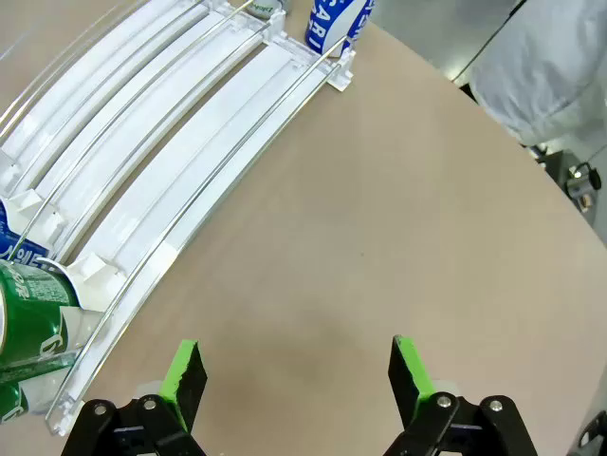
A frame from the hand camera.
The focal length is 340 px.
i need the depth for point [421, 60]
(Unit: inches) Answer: about 12.8 in
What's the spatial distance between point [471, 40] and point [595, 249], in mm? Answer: about 1764 mm
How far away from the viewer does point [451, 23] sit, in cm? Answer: about 156.7 cm
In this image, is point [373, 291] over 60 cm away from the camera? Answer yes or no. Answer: no
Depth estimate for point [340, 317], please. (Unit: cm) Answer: about 25.7 cm
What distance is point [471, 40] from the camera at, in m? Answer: about 1.560 m
